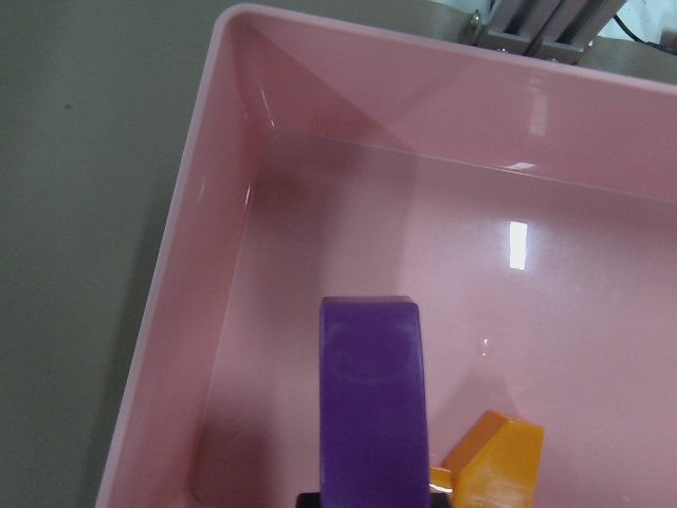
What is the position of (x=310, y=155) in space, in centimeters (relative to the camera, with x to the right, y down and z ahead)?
(-1.8, -6.3, 30.6)

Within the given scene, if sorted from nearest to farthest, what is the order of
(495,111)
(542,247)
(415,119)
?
(495,111) → (415,119) → (542,247)

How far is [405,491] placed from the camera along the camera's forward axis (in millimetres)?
140

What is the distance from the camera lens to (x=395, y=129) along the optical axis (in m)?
0.286

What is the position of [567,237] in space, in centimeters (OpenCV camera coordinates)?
(14.0, -1.2, 30.1)

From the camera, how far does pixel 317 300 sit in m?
0.289

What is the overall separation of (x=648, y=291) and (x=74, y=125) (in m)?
0.368

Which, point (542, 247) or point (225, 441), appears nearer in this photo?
point (225, 441)

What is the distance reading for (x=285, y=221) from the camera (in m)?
0.298

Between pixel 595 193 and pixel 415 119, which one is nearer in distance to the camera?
pixel 415 119

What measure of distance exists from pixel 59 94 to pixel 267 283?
0.591 ft

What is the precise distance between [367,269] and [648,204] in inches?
7.16

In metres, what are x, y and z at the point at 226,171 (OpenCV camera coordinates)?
(-0.056, -0.042, 0.245)

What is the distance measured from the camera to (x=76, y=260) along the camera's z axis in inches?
11.50

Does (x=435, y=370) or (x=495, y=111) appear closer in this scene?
(x=495, y=111)

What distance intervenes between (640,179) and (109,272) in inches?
12.54

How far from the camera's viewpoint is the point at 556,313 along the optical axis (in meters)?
0.293

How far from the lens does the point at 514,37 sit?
11.78 inches

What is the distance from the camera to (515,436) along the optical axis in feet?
0.821

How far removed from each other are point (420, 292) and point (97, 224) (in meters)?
0.198

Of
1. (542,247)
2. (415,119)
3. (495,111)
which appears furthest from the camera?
(542,247)

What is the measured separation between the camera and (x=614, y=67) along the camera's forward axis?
1.063 feet

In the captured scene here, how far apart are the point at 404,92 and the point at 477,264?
0.367 ft
